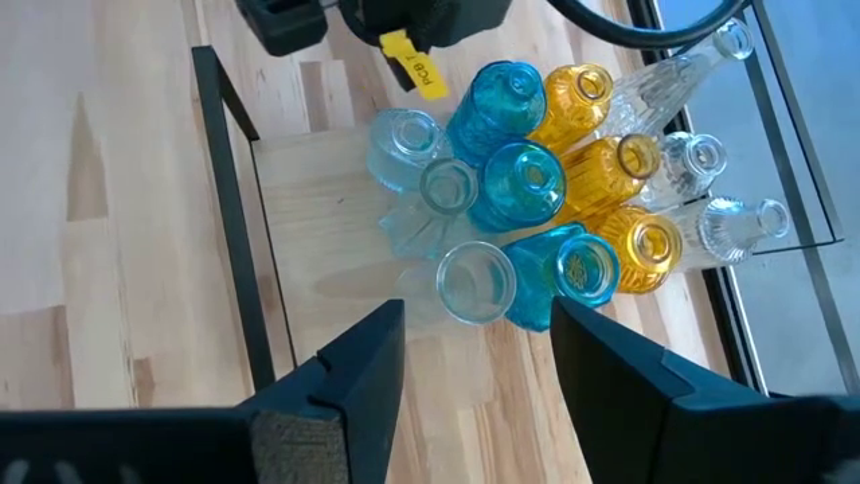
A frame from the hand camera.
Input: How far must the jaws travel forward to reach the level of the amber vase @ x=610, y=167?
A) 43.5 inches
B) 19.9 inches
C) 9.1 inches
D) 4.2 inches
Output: C)
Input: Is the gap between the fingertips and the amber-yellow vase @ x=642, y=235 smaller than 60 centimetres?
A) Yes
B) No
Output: A)
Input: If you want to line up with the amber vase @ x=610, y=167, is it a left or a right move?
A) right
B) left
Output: A)
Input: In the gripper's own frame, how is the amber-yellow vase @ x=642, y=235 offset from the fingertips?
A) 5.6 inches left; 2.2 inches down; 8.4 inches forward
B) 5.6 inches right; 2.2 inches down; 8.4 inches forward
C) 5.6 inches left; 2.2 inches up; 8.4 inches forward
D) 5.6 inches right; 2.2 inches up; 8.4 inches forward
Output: B)
